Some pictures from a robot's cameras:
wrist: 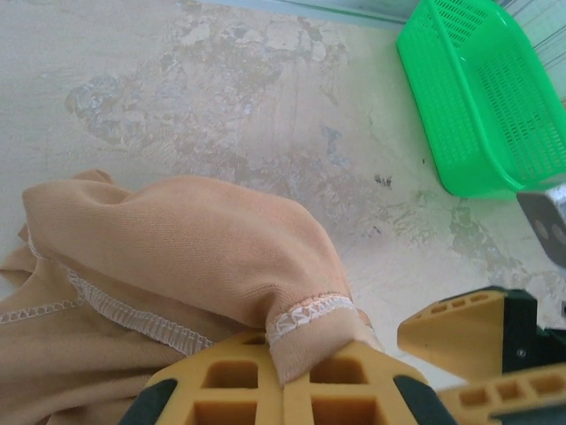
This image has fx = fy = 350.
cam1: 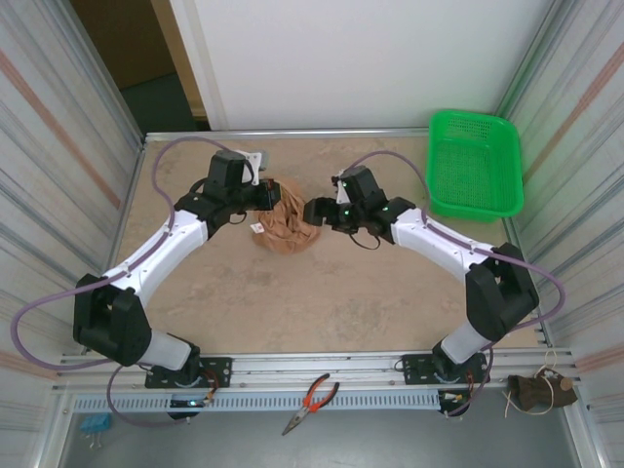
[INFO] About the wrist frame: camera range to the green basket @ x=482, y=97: 641mm.
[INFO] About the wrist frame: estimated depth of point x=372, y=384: 61mm.
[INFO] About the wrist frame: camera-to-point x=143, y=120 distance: 327mm.
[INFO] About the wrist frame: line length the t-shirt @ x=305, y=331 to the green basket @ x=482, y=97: 724mm.
